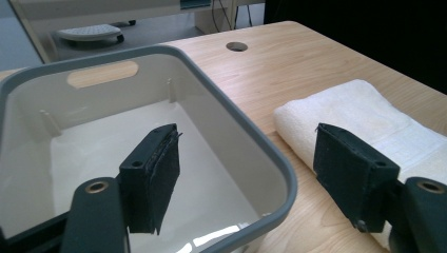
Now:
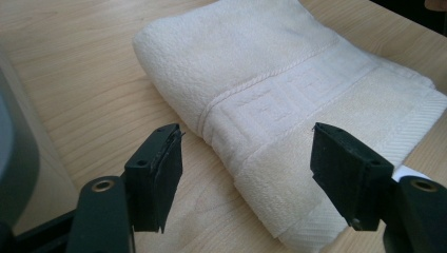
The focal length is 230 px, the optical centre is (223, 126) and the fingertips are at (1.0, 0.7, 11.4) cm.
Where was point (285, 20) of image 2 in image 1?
[372, 105]
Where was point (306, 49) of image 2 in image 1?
[390, 127]
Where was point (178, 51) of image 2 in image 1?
[311, 123]
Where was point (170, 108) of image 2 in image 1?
[295, 155]
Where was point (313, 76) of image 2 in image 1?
[398, 146]
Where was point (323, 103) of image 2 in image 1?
[407, 166]
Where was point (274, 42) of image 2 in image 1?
[368, 121]
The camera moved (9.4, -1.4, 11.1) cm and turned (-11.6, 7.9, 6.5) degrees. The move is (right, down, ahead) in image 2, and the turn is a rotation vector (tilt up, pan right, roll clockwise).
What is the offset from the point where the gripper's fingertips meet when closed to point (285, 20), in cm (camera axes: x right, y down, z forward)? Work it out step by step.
In image 1: (372, 105)
Lens distortion: small
With the camera's turn undone = (372, 105) rotated by (11.6, -7.9, -6.5) degrees = (330, 45)
Shift in x = 330 - 285 = 45 px
Pixels from centre = 330 - 223 = 107 px
Depth = (focal length · move right - pixels from centre · move ahead) / shift = (230 · 9.4 - 107 · 11.1) / 45 = (2162 - 1187.7) / 45 = 974.3 / 45 = 21.7 cm
Right of the camera = (x - centre x) · depth / focal length = (285 - 223) · 21.7 / 230 = 5.8 cm
Down from the camera = (y - centre y) · depth / focal length = (20 - 126) · 21.7 / 230 = -10.0 cm
From the fingertips = (right, down, depth) - fingertips = (5.8, -10.0, 21.7) - (1.0, 0.7, 11.4) = (4.8, -10.7, 10.3) cm
Between the fingers? no
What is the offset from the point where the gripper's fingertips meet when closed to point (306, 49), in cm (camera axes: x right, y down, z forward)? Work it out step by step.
In image 1: (390, 127)
Lens distortion: small
With the camera's turn undone = (390, 127) rotated by (11.6, -7.9, -6.5) degrees = (346, 65)
Shift in x = 346 - 306 = 40 px
Pixels from centre = 346 - 223 = 123 px
Depth = (focal length · move right - pixels from centre · move ahead) / shift = (230 · 9.4 - 123 · 11.1) / 40 = (2162 - 1365.3) / 40 = 796.7 / 40 = 19.9 cm
Right of the camera = (x - centre x) · depth / focal length = (306 - 223) · 19.9 / 230 = 7.2 cm
Down from the camera = (y - centre y) · depth / focal length = (49 - 126) · 19.9 / 230 = -6.7 cm
From the fingertips = (right, down, depth) - fingertips = (7.2, -6.7, 19.9) - (1.0, 0.7, 11.4) = (6.2, -7.4, 8.5) cm
Between the fingers? no
